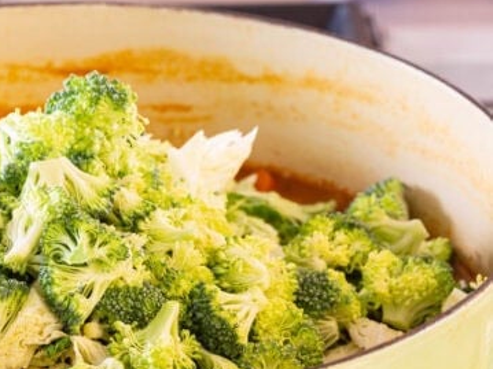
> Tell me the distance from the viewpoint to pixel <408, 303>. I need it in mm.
698 millimeters
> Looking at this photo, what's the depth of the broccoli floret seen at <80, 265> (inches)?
24.7 inches
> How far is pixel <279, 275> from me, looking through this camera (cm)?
67.0 centimeters
